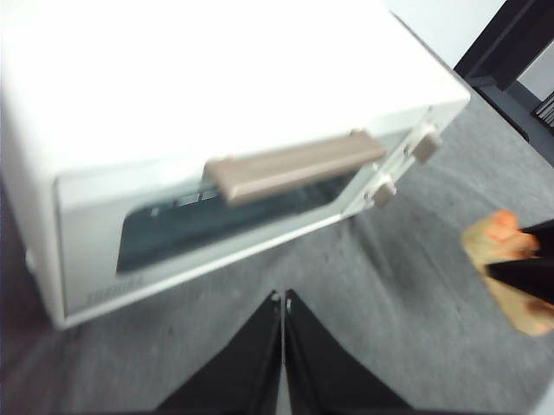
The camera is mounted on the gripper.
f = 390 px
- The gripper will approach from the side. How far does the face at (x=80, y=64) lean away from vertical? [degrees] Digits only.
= 89
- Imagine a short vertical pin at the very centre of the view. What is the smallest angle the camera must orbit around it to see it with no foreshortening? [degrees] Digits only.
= 47
